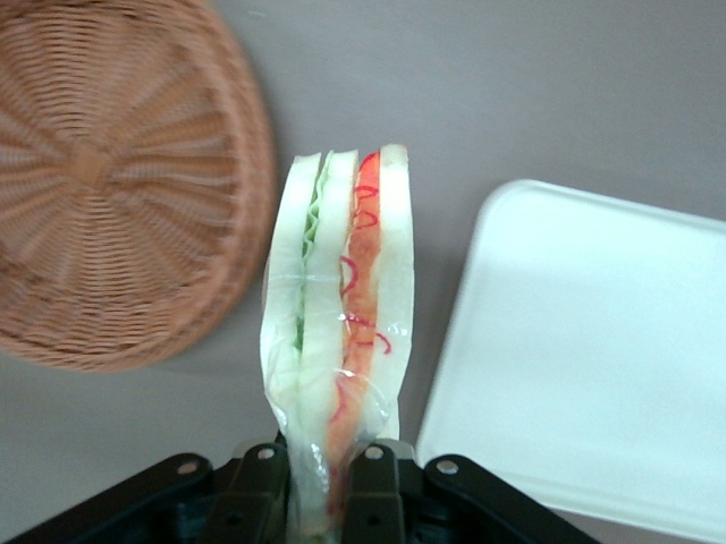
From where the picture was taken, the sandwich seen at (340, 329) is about fourteen centimetres away.
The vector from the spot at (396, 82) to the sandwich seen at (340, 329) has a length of twenty-four centimetres.
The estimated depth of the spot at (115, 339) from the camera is thirty-three centimetres.
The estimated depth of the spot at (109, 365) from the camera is thirty-two centimetres.
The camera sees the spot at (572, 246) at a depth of thirty-four centimetres.
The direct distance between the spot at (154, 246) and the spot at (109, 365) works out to nine centimetres.
